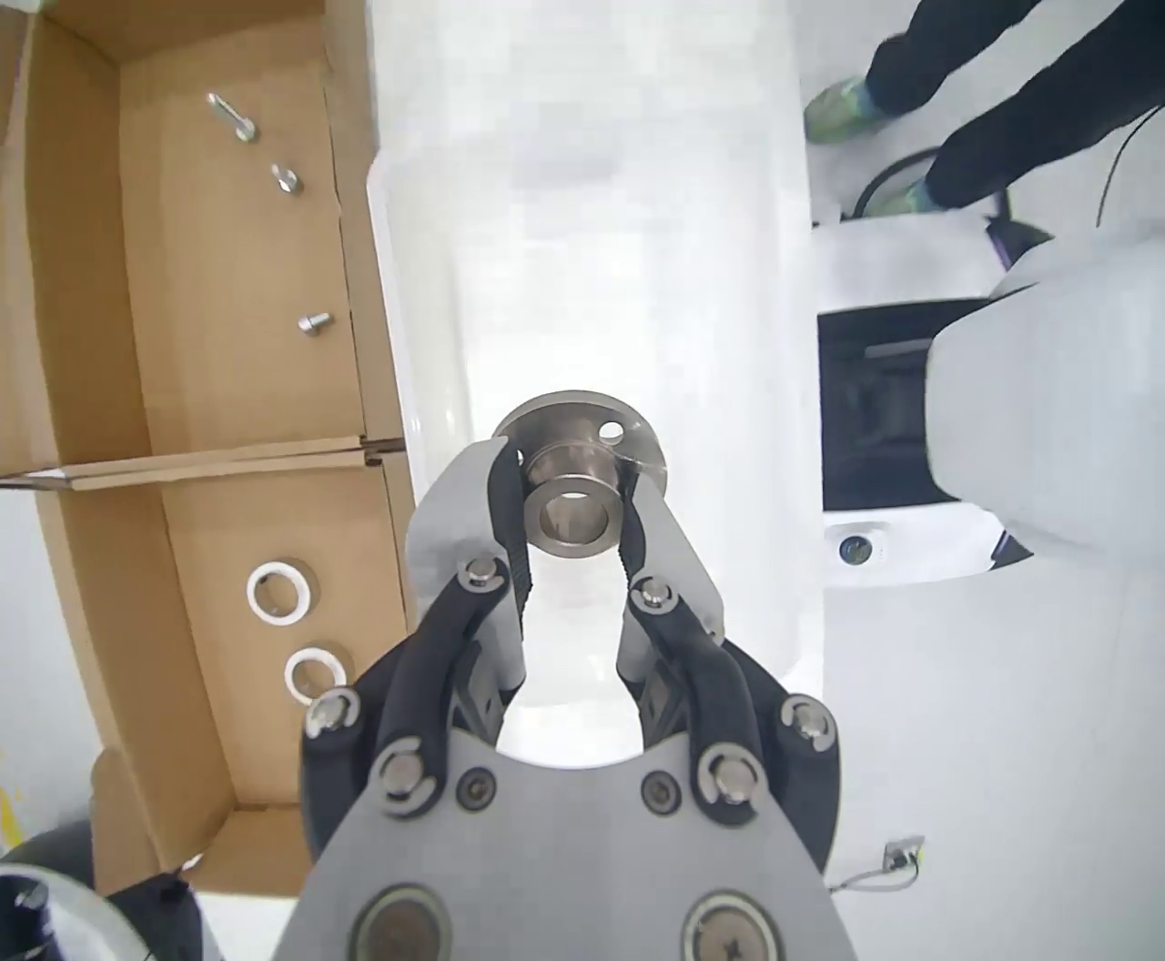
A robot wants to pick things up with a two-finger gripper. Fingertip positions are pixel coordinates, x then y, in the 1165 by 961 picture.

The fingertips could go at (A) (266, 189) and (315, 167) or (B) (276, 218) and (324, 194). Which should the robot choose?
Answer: A

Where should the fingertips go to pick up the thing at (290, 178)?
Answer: [[269, 188], [311, 169]]

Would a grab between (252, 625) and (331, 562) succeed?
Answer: Yes

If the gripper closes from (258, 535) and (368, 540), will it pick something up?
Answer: No

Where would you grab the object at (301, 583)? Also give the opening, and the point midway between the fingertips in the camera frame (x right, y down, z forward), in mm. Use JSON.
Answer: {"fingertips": [[262, 550], [312, 627]], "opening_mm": 71, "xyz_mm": [-216, 79, 329]}

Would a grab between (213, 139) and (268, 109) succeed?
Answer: Yes

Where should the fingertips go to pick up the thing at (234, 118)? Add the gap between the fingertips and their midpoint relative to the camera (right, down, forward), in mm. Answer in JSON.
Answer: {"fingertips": [[211, 143], [260, 92]], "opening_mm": 51, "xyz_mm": [-236, -262, 283]}

